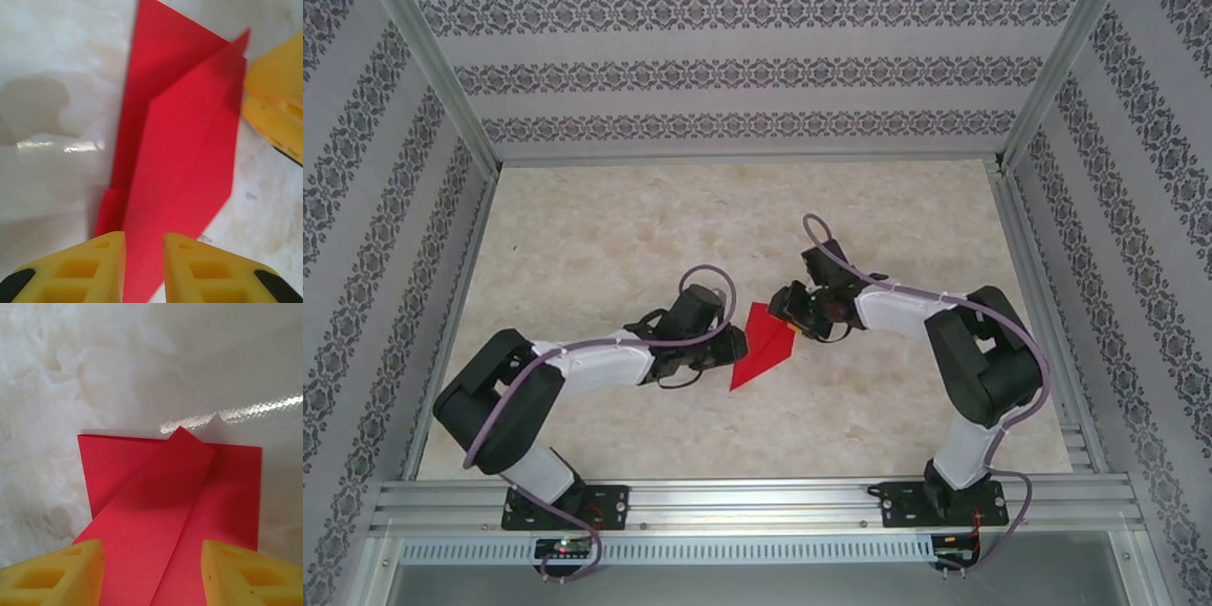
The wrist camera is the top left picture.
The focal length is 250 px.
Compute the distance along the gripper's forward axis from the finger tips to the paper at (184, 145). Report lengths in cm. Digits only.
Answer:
6.2
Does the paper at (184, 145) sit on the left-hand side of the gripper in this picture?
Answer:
no
